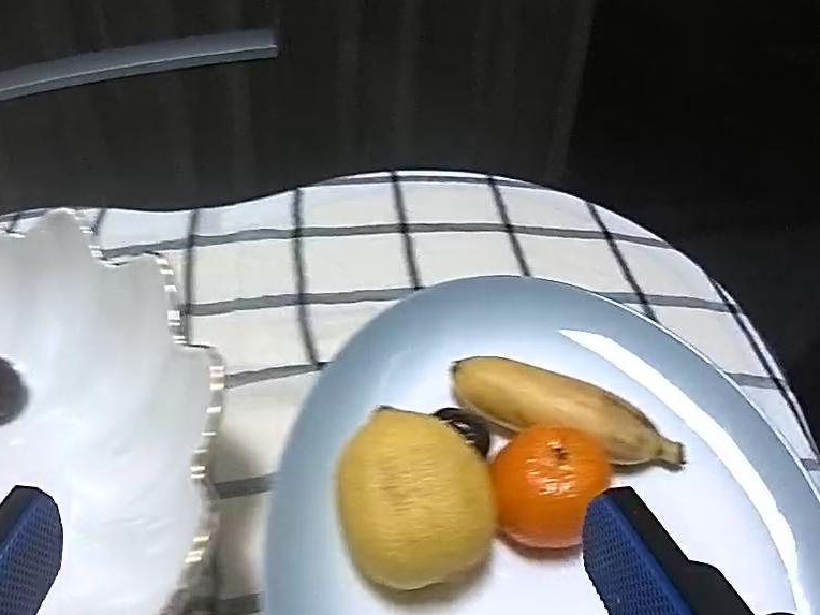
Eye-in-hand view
Prompt: For a person standing where the camera is and facing the same way, which hand, left or right, is nearer to the white scalloped bowl located at (117, 424)?
Response: left

Prompt: Shifting the tangerine located at (546, 472) which way, right or left in the camera view, would widen the horizontal gap between it and the lemon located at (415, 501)?
Response: right

Prompt: A vertical line sweeps across the photo from right to left. Which does it reach last, the lemon or the tangerine located at (546, 472)?
Response: the lemon

Prompt: Swinging the camera left or right: which one points it more away from the white scalloped bowl located at (117, 424)?
Response: right

